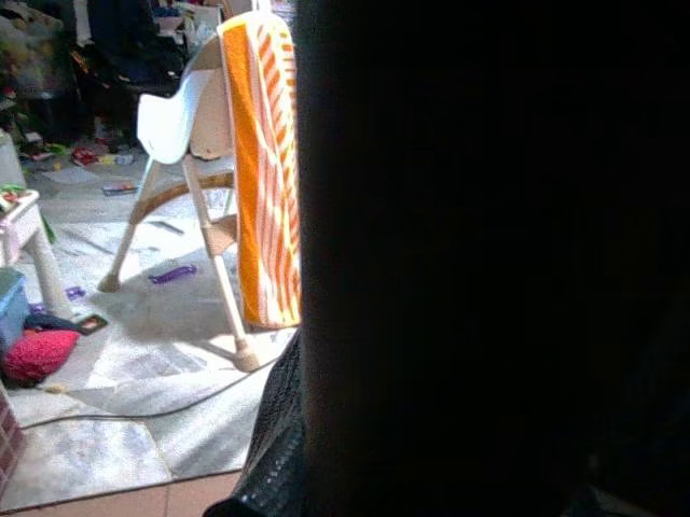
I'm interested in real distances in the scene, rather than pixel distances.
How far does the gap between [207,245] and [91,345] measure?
457 mm

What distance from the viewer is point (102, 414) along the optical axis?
1031 mm

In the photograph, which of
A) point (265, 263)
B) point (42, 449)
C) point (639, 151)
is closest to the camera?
point (639, 151)

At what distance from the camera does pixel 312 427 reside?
0.214 feet

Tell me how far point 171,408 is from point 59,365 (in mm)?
344

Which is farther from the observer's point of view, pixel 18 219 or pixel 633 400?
pixel 18 219

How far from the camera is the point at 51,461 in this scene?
0.923m

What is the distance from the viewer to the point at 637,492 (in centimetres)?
6.0

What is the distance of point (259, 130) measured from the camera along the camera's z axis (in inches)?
42.63

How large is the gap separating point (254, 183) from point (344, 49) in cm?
112.2

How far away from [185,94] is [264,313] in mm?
629

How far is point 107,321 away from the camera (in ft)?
4.340

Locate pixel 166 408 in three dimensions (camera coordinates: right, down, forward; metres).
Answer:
(-0.433, 0.382, 1.056)

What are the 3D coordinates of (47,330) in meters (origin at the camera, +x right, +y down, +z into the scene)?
(-0.825, 0.222, 1.214)

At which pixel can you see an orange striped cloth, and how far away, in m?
[258, 171], 1.122 m

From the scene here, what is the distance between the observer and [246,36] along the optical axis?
3.294 feet

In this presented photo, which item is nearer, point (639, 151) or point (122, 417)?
point (639, 151)

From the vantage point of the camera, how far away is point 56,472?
35.63 inches
